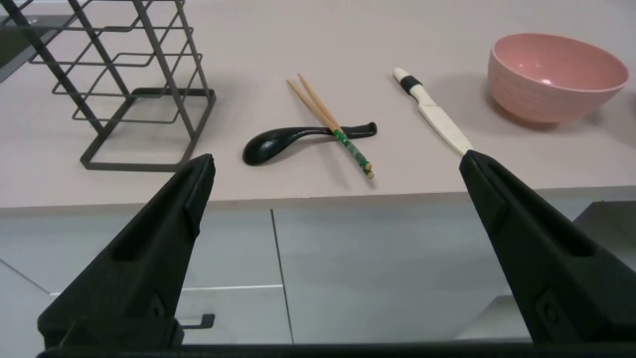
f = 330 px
How far away does the pink bowl located at 557,74 sit from the point where this was shot? Give it in inches.
Answer: About 17.6 in from the camera.
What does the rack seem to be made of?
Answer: It seems to be made of dark metal wire.
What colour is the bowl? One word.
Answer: Pink
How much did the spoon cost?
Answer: I can't tell the spoon's price from a photo.
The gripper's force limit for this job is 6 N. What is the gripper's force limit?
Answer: The gripper's force limit is 6 N.
Depth to pixel 562,133, please. Give it in inches.
Answer: Roughly 16.2 in.
